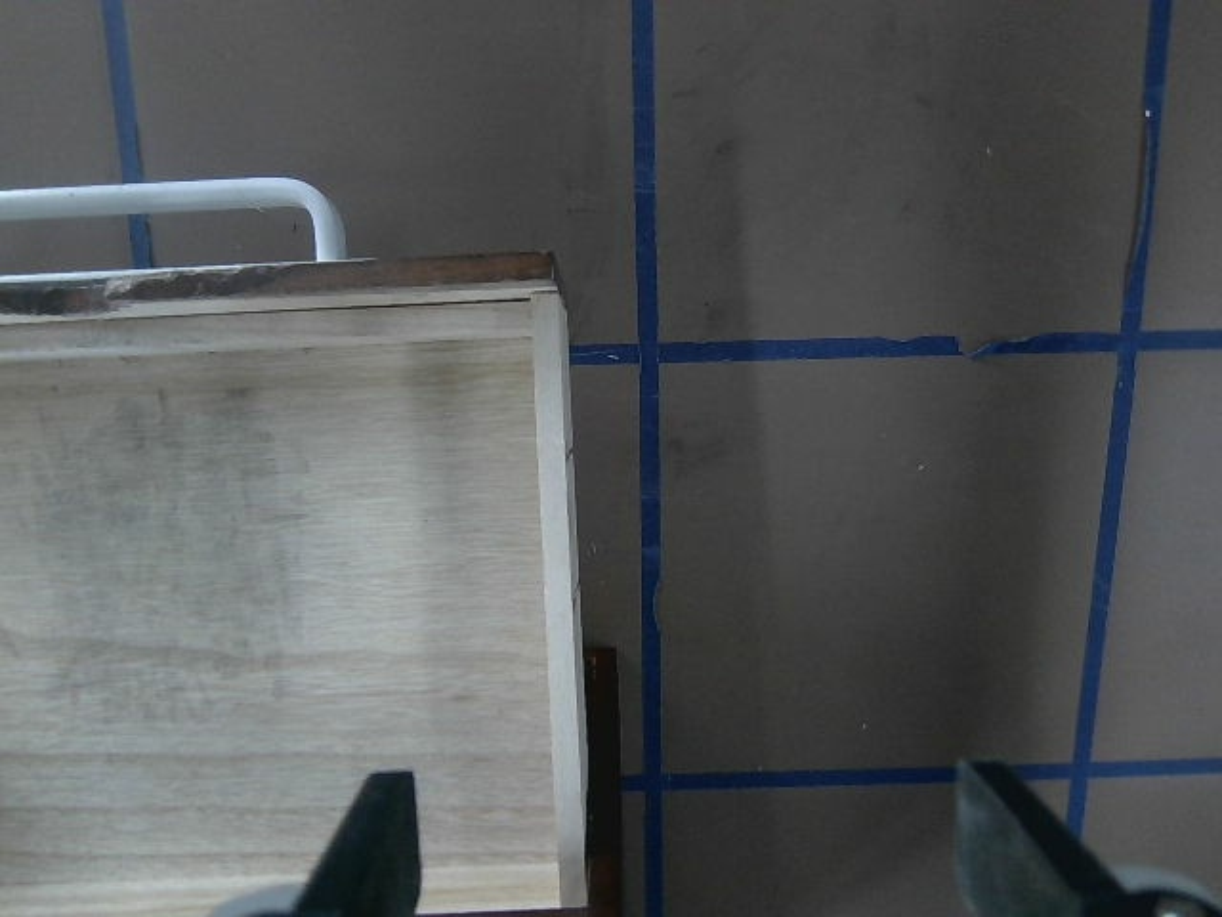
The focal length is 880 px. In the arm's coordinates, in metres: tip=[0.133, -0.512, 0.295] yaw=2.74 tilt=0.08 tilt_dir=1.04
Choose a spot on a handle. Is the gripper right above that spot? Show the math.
Handle: at (218, 191)
Where the gripper would land: (646, 472)
Offset right in the picture: about -0.147 m
Offset up in the picture: about 0.126 m
Picture right, in the arm's axes = (cos(yaw), sin(yaw)) = (cos(2.74), sin(2.74)) = (-0.920, 0.391)
Picture up, in the arm's axes = (-sin(yaw), cos(yaw)) = (-0.391, -0.920)
Move = offset right * picture right + offset up * picture up = -0.147 * (-0.920, 0.391) + 0.126 * (-0.391, -0.920) = (0.086, -0.173) m
Goal = tip + move = (0.133, -0.512) + (0.086, -0.173) = (0.219, -0.685) m
Distance to move = sqrt(0.086^2 + (-0.173)^2) = 0.193 m
Lined up (within 0.02 m)? 0.193 >= 0.02, so no
